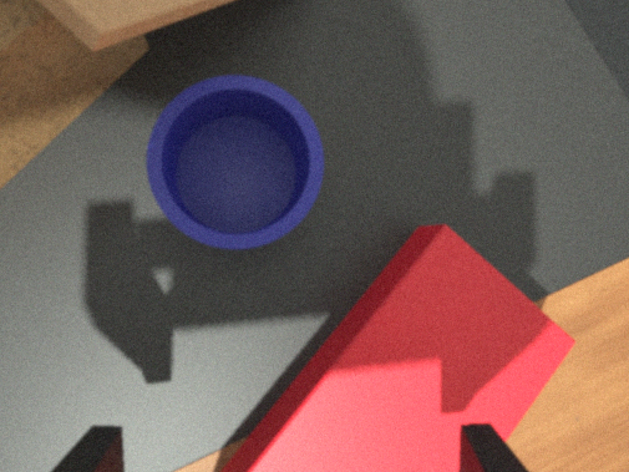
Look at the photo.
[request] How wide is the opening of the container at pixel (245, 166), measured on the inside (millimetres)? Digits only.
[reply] 44
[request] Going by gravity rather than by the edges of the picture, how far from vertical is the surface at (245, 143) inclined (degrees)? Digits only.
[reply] 90
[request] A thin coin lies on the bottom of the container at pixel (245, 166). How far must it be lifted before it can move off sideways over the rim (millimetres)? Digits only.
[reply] 32
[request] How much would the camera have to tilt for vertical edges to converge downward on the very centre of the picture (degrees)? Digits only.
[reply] 9
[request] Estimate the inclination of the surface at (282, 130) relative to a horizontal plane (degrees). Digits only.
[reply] 87
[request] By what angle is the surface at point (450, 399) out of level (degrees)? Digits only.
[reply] 0
